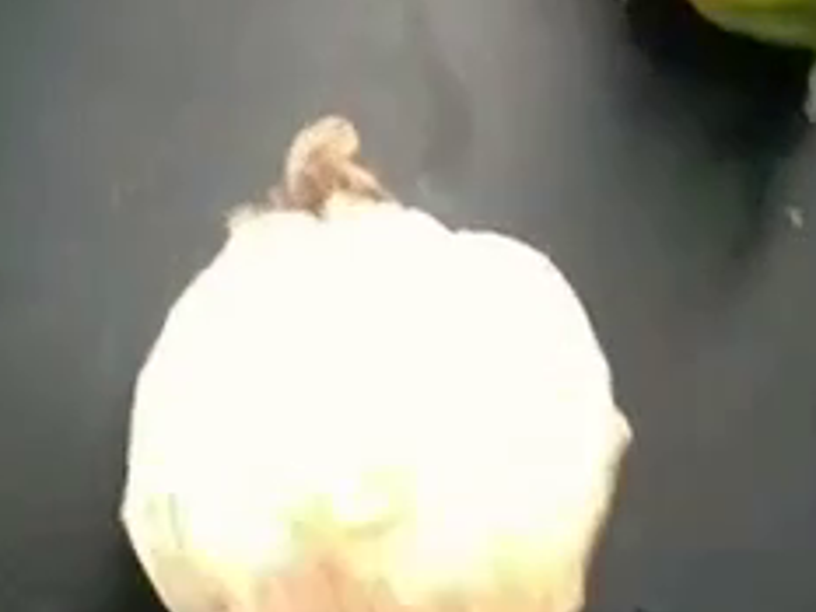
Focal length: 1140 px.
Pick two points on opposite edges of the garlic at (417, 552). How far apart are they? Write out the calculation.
Actual size ≈ 3.3 cm
Edges: (128, 477), (582, 595)
Size in the image = √((582 − 128)² + (595 − 477)²) = 469 px
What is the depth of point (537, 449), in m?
0.07
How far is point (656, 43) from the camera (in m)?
0.12
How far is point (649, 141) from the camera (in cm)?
12.2
